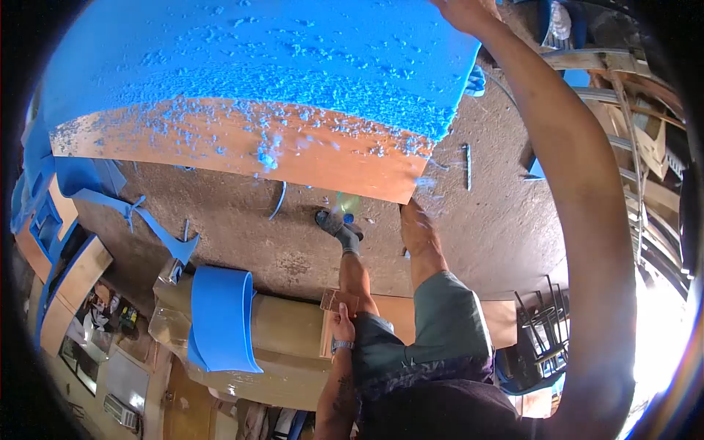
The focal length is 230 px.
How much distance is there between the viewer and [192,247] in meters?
1.151

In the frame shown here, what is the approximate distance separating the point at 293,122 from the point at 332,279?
3.623 ft

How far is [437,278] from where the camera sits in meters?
0.481

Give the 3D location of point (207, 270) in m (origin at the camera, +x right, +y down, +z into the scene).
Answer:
(-0.976, 0.337, 1.217)

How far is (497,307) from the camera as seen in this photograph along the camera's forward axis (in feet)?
5.653

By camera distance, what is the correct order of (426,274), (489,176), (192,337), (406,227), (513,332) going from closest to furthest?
(426,274), (406,227), (489,176), (192,337), (513,332)

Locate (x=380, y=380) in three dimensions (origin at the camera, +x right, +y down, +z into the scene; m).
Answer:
(0.058, 0.377, 0.423)

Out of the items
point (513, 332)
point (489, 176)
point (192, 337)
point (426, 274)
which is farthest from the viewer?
point (513, 332)

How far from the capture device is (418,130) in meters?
0.375

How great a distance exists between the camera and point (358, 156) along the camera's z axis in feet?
1.397

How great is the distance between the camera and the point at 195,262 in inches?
51.60

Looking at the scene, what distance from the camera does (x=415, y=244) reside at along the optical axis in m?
0.605

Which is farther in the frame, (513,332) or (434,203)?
(513,332)

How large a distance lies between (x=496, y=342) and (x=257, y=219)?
2.346 metres

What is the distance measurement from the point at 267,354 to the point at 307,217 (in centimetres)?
159.2

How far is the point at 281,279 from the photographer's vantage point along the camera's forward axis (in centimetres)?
137.1

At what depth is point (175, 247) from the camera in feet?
3.769

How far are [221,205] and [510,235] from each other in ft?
5.274

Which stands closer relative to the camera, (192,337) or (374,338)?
(374,338)

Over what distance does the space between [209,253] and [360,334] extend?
46.53 inches

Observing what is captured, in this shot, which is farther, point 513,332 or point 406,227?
point 513,332

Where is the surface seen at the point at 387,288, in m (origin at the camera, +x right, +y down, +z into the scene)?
(0.208, 0.456, 1.423)

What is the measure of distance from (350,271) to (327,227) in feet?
0.867
